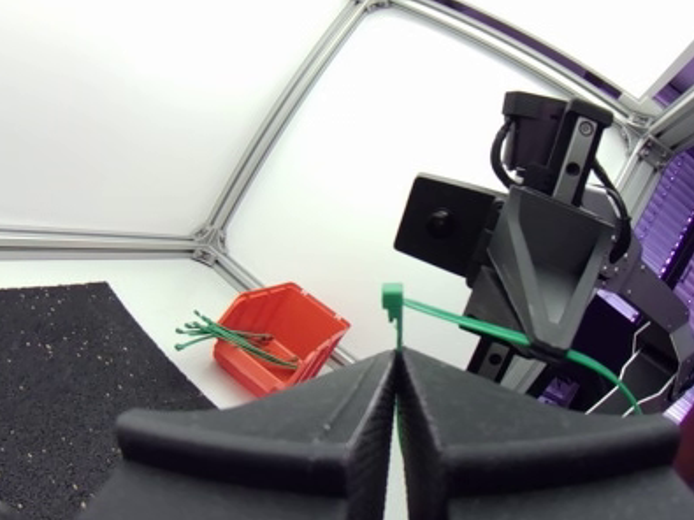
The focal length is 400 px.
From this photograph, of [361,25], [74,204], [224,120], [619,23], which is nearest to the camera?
[619,23]

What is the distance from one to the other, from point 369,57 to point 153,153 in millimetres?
513

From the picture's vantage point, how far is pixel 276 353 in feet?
2.377

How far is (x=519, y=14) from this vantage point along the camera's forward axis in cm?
59.7

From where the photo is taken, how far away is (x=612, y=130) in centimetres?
65.7

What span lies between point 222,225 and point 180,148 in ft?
0.817

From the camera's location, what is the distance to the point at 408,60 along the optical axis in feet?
2.613

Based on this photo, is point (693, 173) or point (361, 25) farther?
point (693, 173)

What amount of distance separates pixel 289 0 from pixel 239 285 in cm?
62.5

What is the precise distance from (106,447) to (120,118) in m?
0.493

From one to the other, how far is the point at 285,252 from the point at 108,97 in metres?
0.512

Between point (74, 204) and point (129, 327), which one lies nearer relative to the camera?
point (129, 327)

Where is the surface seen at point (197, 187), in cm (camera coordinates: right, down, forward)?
(-33.4, -15.8, 83.3)

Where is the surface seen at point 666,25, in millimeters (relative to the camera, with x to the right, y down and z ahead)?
(439, -336, 351)

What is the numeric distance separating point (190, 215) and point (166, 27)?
0.452 metres

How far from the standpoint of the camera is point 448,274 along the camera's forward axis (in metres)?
0.797

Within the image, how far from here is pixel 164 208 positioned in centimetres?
78.2

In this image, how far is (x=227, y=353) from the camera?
54.5 centimetres

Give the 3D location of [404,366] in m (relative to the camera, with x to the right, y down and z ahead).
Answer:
(0.013, 0.025, 0.089)

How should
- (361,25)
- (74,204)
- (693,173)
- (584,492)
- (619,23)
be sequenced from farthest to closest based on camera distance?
(693,173) > (361,25) > (74,204) > (619,23) > (584,492)

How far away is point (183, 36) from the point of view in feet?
1.791

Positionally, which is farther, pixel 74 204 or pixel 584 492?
pixel 74 204

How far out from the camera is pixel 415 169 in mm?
798
